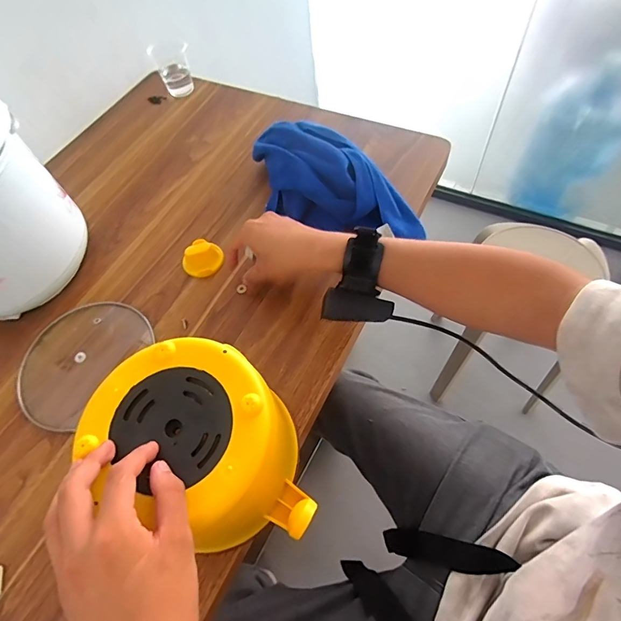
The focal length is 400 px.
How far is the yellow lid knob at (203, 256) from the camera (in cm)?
52.8
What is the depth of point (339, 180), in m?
0.48
